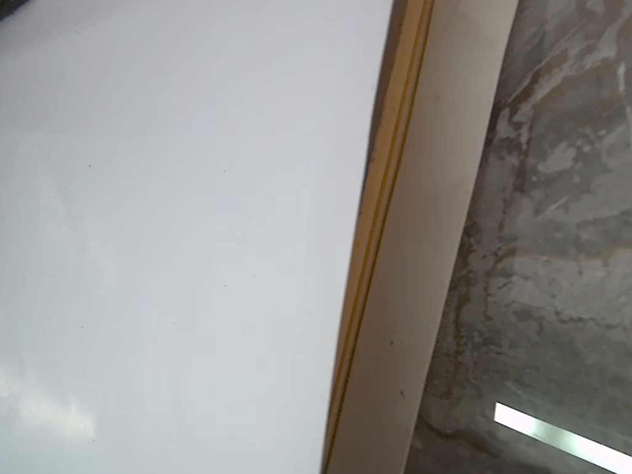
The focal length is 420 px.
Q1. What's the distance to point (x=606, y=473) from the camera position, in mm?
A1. 90 mm

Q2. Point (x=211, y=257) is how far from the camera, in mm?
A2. 137 mm

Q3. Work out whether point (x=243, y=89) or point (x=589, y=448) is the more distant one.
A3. Point (x=243, y=89)

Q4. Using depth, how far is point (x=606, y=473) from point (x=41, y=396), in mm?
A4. 246 mm

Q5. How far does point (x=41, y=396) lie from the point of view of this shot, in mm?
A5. 211 mm

